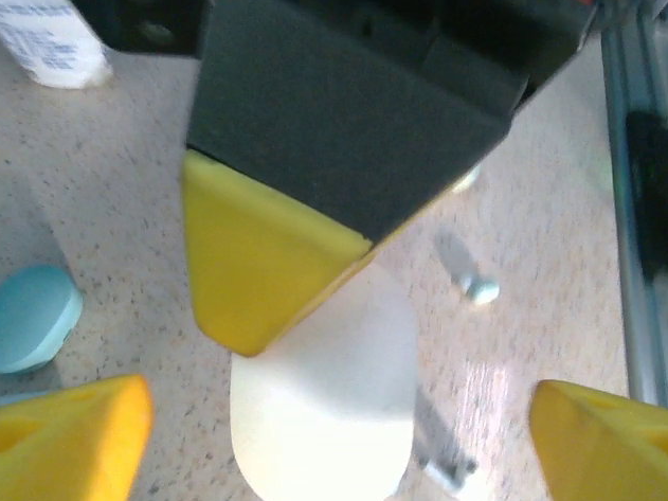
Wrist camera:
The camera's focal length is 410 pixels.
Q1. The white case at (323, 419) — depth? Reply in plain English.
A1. The white case at (323, 419) sits about 3.4 inches away.

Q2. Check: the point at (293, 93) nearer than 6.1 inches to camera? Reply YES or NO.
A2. YES.

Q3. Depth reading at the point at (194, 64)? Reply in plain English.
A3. 14.5 inches from the camera.

